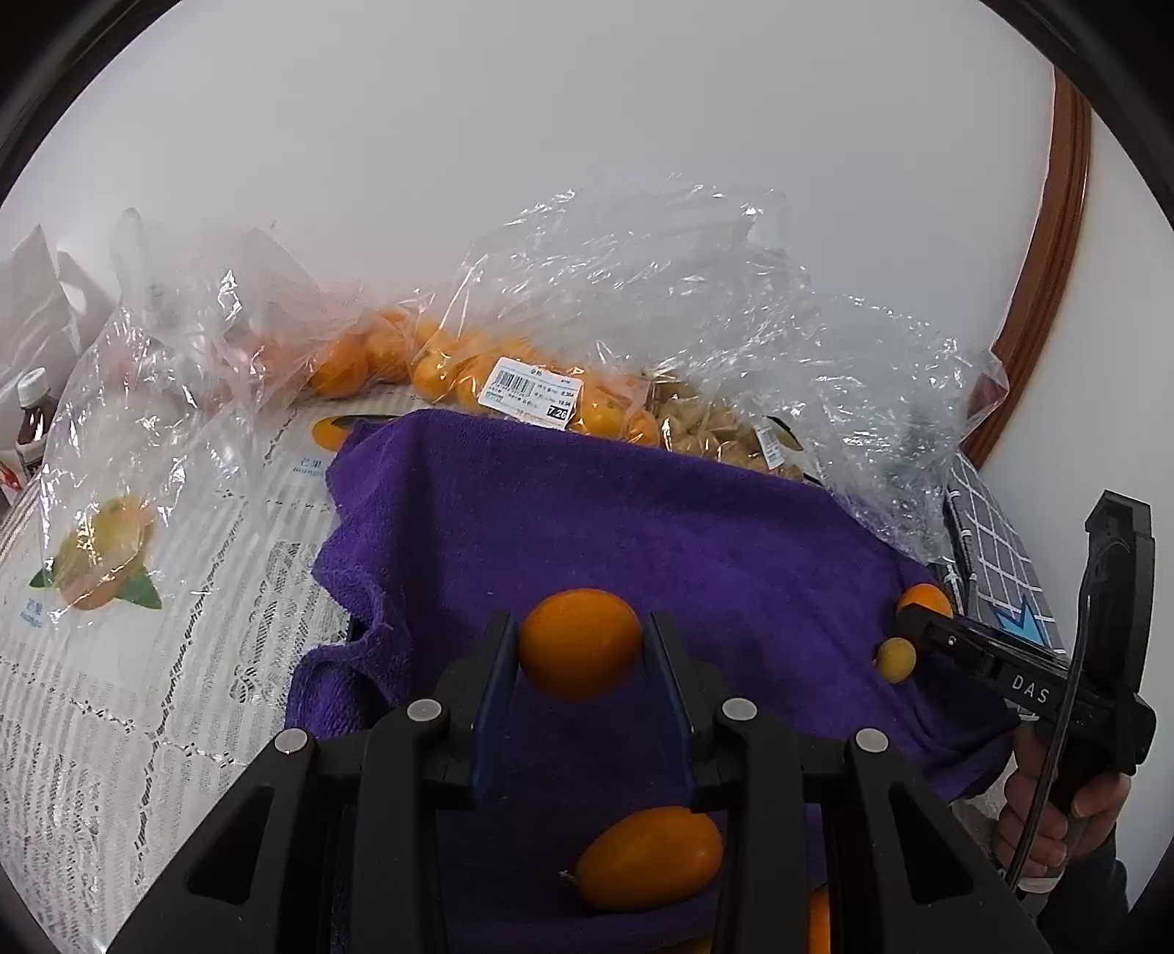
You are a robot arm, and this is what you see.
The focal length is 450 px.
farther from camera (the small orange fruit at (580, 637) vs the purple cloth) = the purple cloth
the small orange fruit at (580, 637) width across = 3.2 cm
